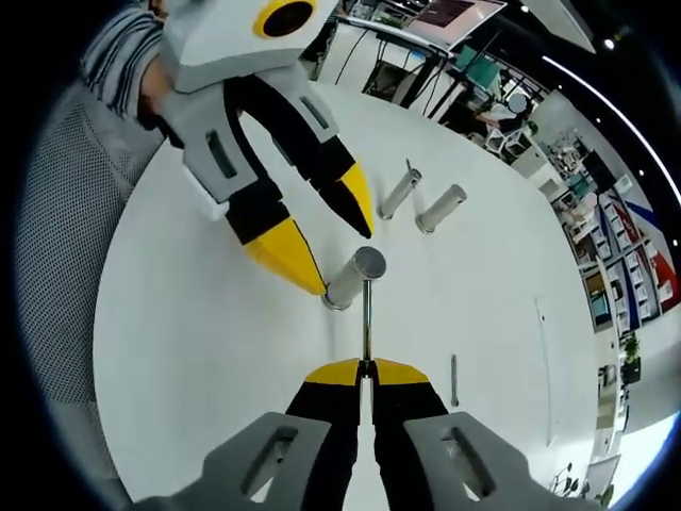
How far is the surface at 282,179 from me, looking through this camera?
The depth is 20.5cm.

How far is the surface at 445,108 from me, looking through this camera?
The depth is 157.7cm.

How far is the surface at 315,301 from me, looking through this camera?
The depth is 16.6cm.

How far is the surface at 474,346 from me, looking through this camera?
The depth is 20.2cm.

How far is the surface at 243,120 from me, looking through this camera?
The depth is 22.6cm.

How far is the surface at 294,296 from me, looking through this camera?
The depth is 16.2cm.

